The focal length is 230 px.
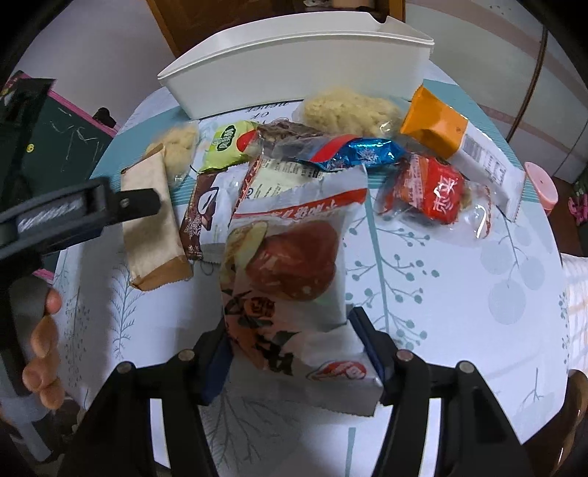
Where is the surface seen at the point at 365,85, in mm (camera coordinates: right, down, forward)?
(78, -183, 188)

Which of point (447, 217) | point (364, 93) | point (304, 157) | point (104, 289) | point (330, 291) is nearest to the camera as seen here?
point (330, 291)

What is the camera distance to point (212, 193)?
157 mm

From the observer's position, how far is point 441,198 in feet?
0.371

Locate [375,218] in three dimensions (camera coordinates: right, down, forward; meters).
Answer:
(0.055, -0.023, 0.145)

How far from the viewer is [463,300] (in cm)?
11.2

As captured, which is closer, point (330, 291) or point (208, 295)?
point (330, 291)

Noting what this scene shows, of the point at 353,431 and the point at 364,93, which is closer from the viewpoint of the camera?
the point at 353,431

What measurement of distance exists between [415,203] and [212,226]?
0.134 m

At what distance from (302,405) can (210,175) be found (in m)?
0.178

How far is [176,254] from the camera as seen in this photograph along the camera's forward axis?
0.141m

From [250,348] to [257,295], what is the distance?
0.072 feet

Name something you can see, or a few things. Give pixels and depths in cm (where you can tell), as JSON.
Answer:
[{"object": "orange-and-white packet", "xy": [459, 146], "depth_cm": 11.2}, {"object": "blue wrapper", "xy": [360, 154], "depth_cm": 13.2}, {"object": "puff bag", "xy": [349, 110], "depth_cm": 15.7}, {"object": "red packet", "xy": [437, 190], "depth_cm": 11.4}, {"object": "pink stool", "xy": [540, 183]}]

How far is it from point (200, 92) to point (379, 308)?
0.294 m

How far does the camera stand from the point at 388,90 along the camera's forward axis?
18.5 cm

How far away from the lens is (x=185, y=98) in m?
0.206

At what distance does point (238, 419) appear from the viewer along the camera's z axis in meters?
0.108

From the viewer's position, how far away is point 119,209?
0.086m
